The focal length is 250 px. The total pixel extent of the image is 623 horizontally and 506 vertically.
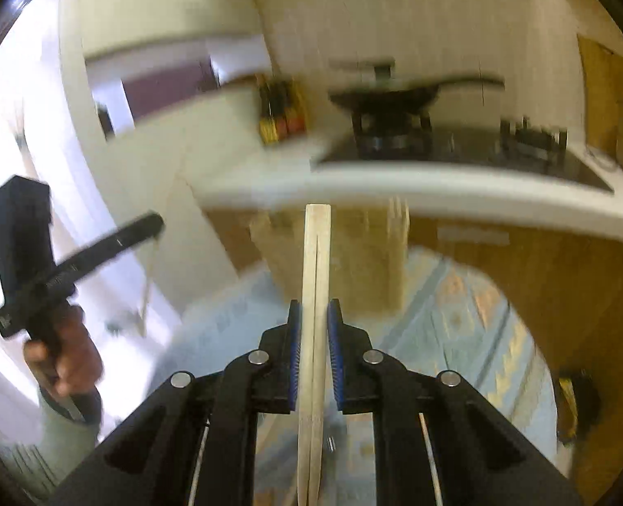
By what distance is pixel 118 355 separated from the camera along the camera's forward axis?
0.75 meters

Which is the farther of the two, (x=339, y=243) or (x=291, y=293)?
(x=291, y=293)

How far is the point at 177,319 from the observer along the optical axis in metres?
0.66

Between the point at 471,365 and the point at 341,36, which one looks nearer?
the point at 471,365

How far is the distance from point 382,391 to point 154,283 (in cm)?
68.0

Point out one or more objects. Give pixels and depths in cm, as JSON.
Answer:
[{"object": "patterned table", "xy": [460, 310], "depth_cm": 30.3}]

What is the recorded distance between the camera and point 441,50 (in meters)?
0.57

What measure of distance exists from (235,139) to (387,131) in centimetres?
49.9

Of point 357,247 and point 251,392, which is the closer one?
point 251,392

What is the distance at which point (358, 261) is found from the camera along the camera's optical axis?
10.72 inches

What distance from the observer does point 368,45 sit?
673 mm

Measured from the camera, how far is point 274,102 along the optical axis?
78.2cm

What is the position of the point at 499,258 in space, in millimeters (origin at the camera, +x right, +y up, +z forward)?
(367, -14, 391)

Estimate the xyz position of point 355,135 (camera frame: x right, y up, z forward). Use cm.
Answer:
(12.8, 34.7, 68.0)

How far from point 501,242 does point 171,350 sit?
62.5 cm

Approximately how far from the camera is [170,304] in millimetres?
626

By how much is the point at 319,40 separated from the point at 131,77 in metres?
1.22

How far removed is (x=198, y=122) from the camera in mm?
628
